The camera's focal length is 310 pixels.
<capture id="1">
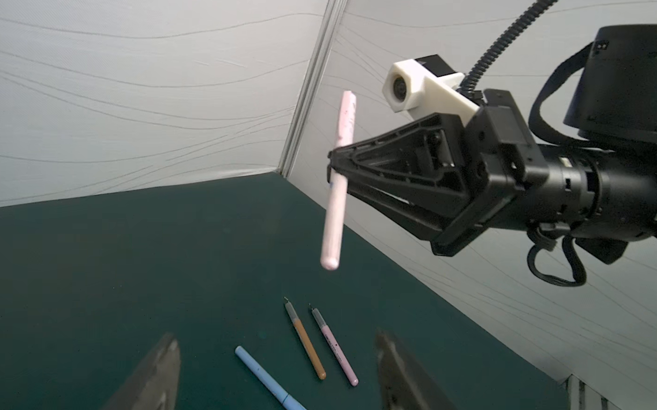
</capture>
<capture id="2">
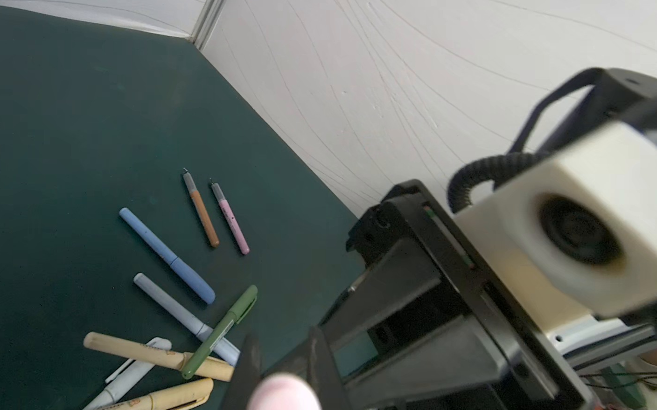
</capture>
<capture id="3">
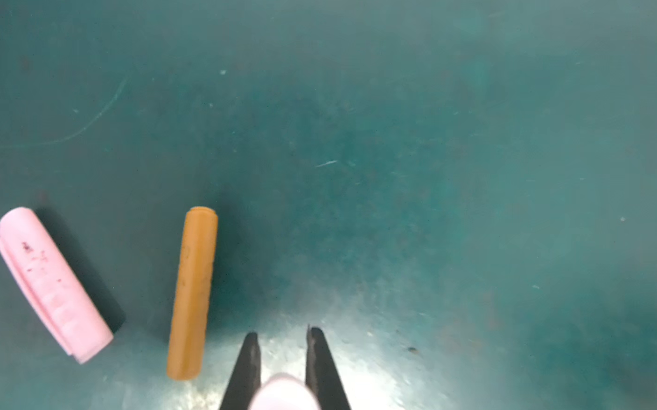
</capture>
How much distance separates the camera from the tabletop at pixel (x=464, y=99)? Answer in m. 0.169 m
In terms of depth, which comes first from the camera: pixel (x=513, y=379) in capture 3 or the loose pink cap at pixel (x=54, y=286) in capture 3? the loose pink cap at pixel (x=54, y=286) in capture 3
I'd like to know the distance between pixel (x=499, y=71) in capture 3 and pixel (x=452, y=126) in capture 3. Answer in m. 0.040 m
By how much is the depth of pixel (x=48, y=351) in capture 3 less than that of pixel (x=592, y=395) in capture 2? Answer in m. 0.022 m
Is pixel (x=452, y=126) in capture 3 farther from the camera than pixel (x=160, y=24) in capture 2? no
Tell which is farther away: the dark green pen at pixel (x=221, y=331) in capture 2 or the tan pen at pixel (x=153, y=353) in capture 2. the dark green pen
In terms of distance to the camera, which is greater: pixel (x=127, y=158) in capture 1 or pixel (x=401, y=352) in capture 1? pixel (x=127, y=158) in capture 1
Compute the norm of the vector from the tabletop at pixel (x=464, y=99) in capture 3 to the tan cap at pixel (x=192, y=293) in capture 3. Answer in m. 0.154 m
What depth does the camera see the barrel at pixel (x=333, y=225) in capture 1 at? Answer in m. 0.195 m
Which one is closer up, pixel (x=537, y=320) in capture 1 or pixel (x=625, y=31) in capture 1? pixel (x=625, y=31) in capture 1
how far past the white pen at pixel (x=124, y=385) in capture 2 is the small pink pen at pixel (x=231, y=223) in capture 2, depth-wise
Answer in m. 0.187 m
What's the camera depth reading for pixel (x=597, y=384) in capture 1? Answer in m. 0.641 m
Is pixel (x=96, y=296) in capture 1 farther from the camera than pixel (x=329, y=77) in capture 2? no
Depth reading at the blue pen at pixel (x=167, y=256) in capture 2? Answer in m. 0.320 m
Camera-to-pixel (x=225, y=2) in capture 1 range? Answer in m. 0.545 m
